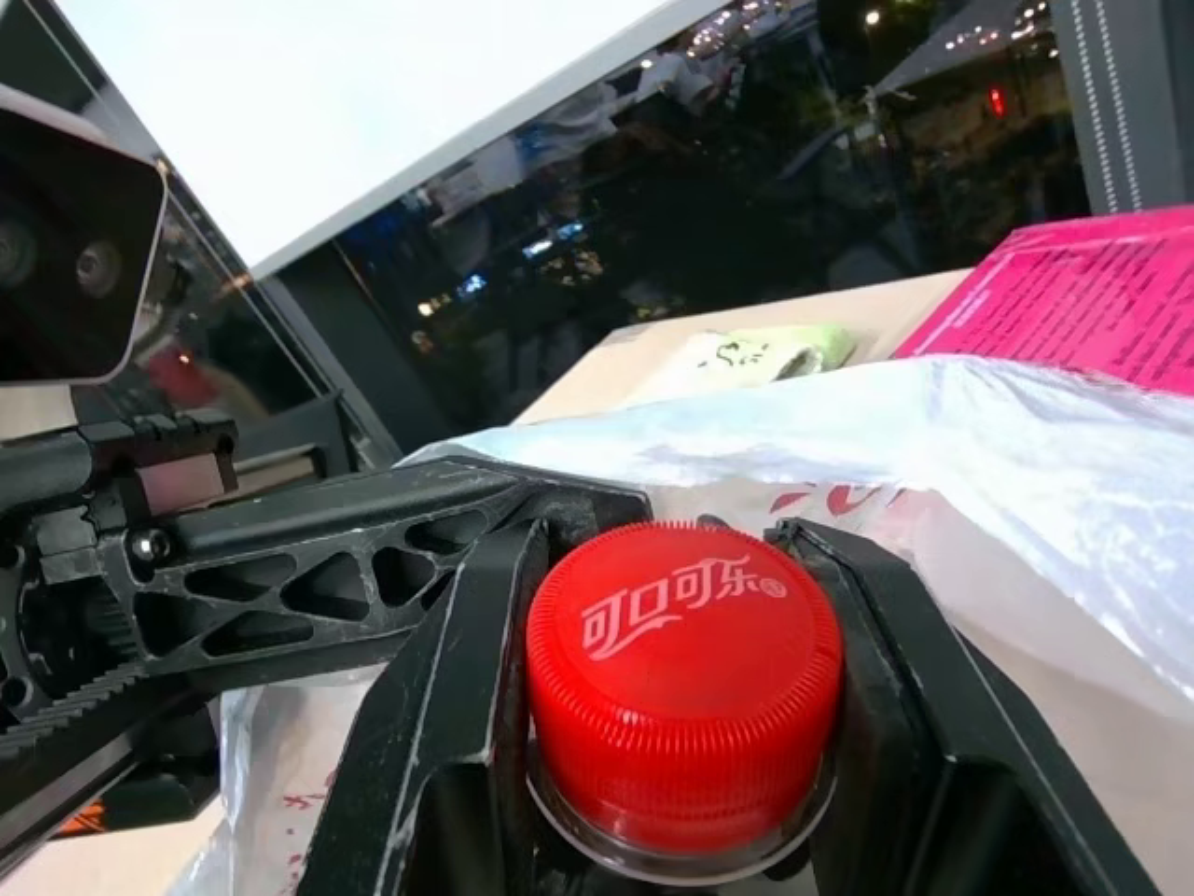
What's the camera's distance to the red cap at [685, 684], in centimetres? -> 6.3cm
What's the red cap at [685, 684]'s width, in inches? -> 1.1in
